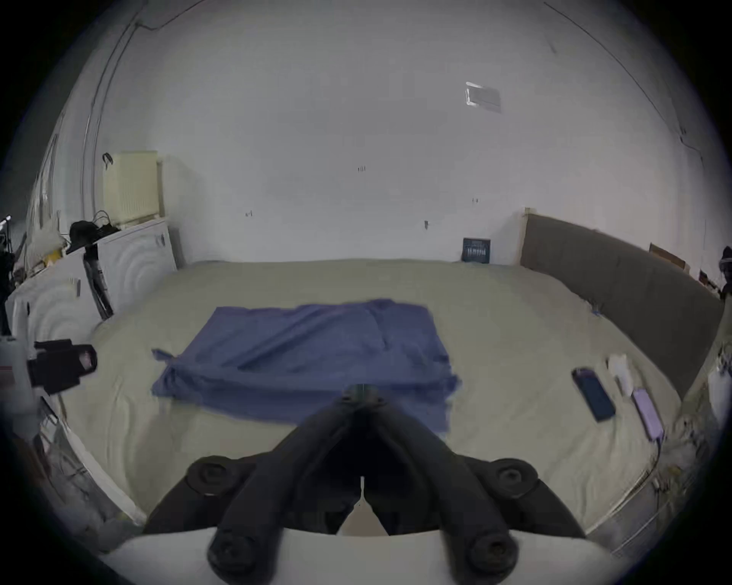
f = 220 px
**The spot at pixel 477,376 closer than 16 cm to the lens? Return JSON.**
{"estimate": false}

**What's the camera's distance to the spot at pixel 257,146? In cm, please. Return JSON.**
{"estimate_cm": 90.6}

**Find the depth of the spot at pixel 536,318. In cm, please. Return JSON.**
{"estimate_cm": 47.3}

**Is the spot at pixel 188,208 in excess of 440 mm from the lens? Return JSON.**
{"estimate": true}

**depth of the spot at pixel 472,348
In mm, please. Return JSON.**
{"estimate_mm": 405}

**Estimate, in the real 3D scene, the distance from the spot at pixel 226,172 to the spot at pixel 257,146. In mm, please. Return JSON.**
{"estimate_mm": 243}

